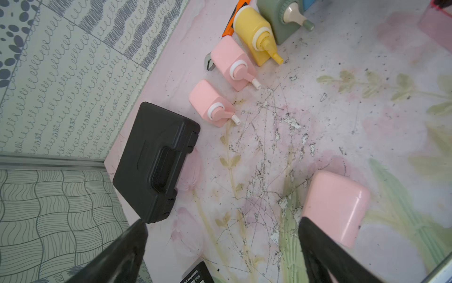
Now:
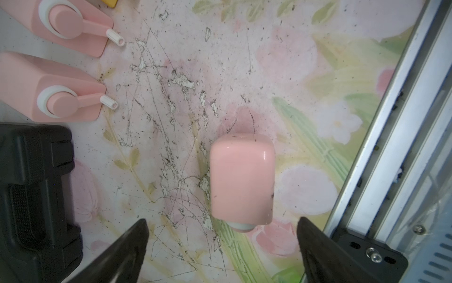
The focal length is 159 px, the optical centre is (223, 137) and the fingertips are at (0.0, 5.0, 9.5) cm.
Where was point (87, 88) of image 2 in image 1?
[229, 108]
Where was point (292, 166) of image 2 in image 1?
[376, 224]
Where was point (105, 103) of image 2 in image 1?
[234, 120]
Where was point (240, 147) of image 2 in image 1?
[341, 181]
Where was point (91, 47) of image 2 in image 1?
[238, 85]
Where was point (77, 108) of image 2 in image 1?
[221, 118]
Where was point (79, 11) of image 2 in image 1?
[247, 67]
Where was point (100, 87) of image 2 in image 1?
[233, 109]
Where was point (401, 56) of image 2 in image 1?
out of view
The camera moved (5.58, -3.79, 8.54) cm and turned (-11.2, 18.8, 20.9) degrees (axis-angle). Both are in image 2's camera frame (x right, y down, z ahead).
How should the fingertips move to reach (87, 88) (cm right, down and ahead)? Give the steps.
Match in image 1: (229, 108)
Lens distortion: small
Corrected for the turn = (229, 108) rotated by (11.2, -18.8, -20.9) degrees = (157, 82)
Shift in x = 157 - 87 = 70 px
Pixels from centre = 157 - 223 = -66 px
Depth = (focal length × move right - pixels from centre × move ahead) / shift = (159 × 5.58 - (-66) × 8.54) / 70 = (887.22 - (-563.64)) / 70 = 1450.86 / 70 = 20.7 cm
Right of the camera ≈ -17.8 cm
Down from the camera ≈ -5.9 cm
Offset = (right, down, depth) - fingertips = (-17.8, -5.9, 20.7) - (0.0, 5.0, 9.5) = (-17.8, -10.9, 11.2) cm
Would closing now pinch that exact spot? no
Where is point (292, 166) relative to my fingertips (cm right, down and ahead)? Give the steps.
Match in image 1: (376, 224)
Lens distortion: small, but non-square pixels can throw off triangulation
Depth ≈ 19.1 cm
Right of the camera ≈ 8.4 cm
Down from the camera ≈ 3.3 cm
Offset = (right, down, depth) - fingertips = (8.4, 3.3, 19.1) - (0.0, 5.0, 9.5) = (8.4, -1.7, 9.6) cm
Would closing now pinch that exact spot? no
